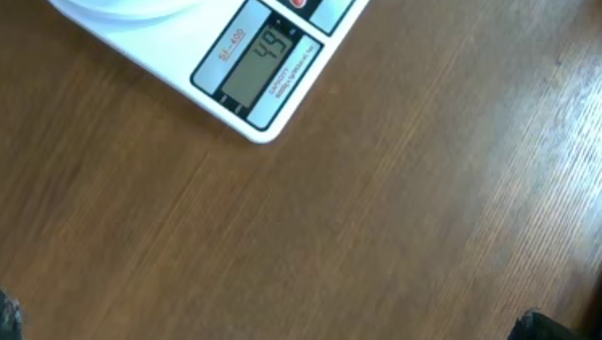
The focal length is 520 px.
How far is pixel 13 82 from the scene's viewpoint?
12.53 inches

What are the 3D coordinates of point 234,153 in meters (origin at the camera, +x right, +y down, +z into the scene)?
(-0.042, -0.010, 0.324)

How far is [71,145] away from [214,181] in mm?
92

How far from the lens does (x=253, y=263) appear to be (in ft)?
1.036

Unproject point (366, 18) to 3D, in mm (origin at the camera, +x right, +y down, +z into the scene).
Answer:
(42, -99, 343)

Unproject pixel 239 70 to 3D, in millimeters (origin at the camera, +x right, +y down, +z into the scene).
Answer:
(-38, -60, 312)

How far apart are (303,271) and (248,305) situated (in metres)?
0.038

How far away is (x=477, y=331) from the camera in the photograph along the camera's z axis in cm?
32.3

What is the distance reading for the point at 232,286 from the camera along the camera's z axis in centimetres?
31.3

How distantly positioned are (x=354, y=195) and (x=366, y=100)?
6.1cm

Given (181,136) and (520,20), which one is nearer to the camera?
(181,136)

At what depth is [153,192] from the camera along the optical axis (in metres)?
0.316

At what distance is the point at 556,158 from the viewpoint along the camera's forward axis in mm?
342

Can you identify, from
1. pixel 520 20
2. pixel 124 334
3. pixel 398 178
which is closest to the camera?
pixel 124 334

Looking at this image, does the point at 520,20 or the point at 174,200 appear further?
the point at 520,20

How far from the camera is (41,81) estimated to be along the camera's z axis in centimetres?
32.0

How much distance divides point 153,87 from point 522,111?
237mm

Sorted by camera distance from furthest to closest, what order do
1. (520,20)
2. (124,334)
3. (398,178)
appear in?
(520,20)
(398,178)
(124,334)

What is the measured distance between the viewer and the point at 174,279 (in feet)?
1.019

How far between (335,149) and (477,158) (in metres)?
0.090

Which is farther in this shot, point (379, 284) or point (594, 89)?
point (594, 89)

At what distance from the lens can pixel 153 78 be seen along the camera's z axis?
32.6cm

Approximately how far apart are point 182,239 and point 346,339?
11.4cm
